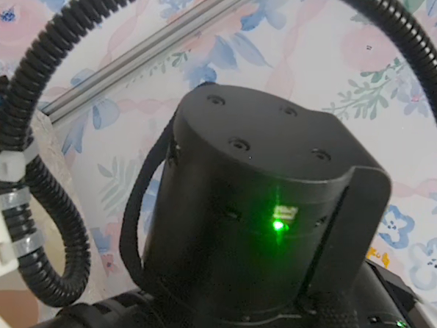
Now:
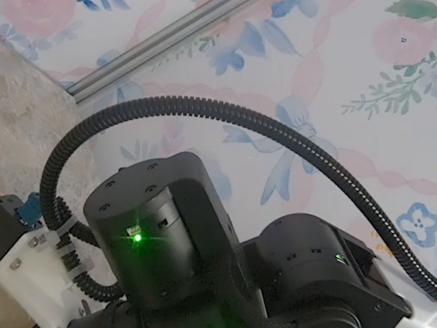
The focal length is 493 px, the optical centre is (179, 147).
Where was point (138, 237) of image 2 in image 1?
moved
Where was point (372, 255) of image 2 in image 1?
moved
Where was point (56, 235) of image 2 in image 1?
moved
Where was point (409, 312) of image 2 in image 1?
moved
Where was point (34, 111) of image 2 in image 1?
hidden
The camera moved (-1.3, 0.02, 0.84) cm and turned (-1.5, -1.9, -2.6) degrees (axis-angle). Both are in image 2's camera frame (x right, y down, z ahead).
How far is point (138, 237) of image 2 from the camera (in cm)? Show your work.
In image 1: it moved, so can't triangulate
Depth ≈ 25.9 cm
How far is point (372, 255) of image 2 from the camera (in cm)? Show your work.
In image 1: it moved, so can't triangulate
Depth ≈ 30.1 cm
